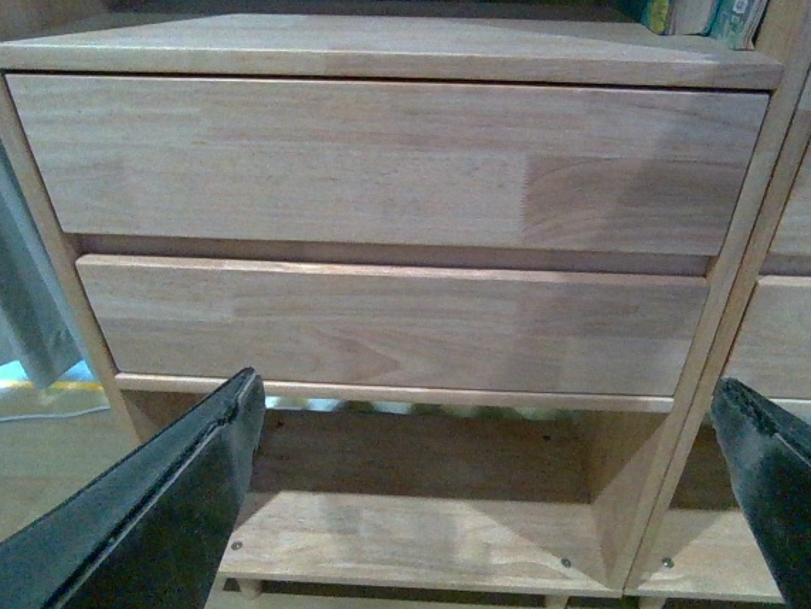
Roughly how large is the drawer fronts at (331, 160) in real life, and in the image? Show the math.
True size ~ 54.3 cm
Opposite edges: (33, 150), (743, 175)
Size in pixels = sqrt((743 - 33)**2 + (175 - 150)**2) = 710 px
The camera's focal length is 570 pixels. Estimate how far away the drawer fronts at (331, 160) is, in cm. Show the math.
Depth = focal length * true size / size in pixels = 570 * 54.3 / 710 = 43.6 cm
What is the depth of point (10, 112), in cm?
42.1
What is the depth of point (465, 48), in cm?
40.5
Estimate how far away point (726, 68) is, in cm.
38.0
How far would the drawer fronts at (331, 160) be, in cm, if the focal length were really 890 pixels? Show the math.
Depth = focal length * true size / size in pixels = 890 * 54.3 / 710 = 68.1 cm
